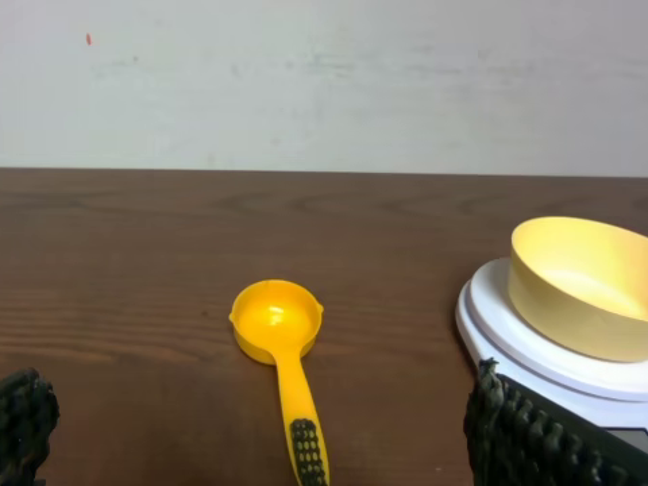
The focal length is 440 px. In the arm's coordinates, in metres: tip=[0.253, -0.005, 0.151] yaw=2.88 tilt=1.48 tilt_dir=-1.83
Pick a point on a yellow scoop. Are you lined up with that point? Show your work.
Yellow scoop: at (276, 316)
Spot straight below the gripper: below the picture
Gap right in the picture ≈ 0.013 m
Gap up in the picture ≈ 0.204 m
Picture right, in the arm's axes = (cos(yaw), sin(yaw)) = (cos(2.88), sin(2.88)) = (-0.966, 0.259)
Picture up, in the arm's axes = (-sin(yaw), cos(yaw)) = (-0.259, -0.966)
Move = gap right · picture right + gap up · picture up = 0.013 · (-0.966, 0.259) + 0.204 · (-0.259, -0.966) = (-0.065, -0.194) m
Goal = tip + move = (0.253, -0.005) + (-0.065, -0.194) = (0.188, -0.199) m
Length of the move = √((-0.065)² + (-0.194)²) = 0.205 m
Lined up (within 0.02 m)? 0.205 ≥ 0.02, so no
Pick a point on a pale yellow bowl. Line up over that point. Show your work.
Pale yellow bowl: at (600, 281)
Spot straight below the gripper: below the picture
Gap right in the picture ≈ 0.256 m
Gap up in the picture ≈ 0.202 m
Picture right, in the arm's axes = (cos(yaw), sin(yaw)) = (cos(2.88), sin(2.88)) = (-0.966, 0.259)
Picture up, in the arm's axes = (-sin(yaw), cos(yaw)) = (-0.259, -0.966)
Move = gap right · picture right + gap up · picture up = 0.256 · (-0.966, 0.259) + 0.202 · (-0.259, -0.966) = (-0.300, -0.129) m
Goal = tip + move = (0.253, -0.005) + (-0.300, -0.129) = (-0.047, -0.134) m
Length of the move = √((-0.300)² + (-0.129)²) = 0.327 m
Lined up already (within 0.02 m)? 0.327 ≥ 0.02, so no
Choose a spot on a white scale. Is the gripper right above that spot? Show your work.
White scale: at (632, 397)
Spot straight below the gripper: below the picture
Gap right in the picture ≈ 0.224 m
Gap up in the picture ≈ 0.111 m
Picture right, in the arm's axes = (cos(yaw), sin(yaw)) = (cos(2.88), sin(2.88)) = (-0.966, 0.259)
Picture up, in the arm's axes = (-sin(yaw), cos(yaw)) = (-0.259, -0.966)
Move = gap right · picture right + gap up · picture up = 0.224 · (-0.966, 0.259) + 0.111 · (-0.259, -0.966) = (-0.245, -0.049) m
Goal = tip + move = (0.253, -0.005) + (-0.245, -0.049) = (0.008, -0.054) m
Length of the move = √((-0.245)² + (-0.049)²) = 0.250 m
Lined up (within 0.02 m)? 0.250 ≥ 0.02, so no
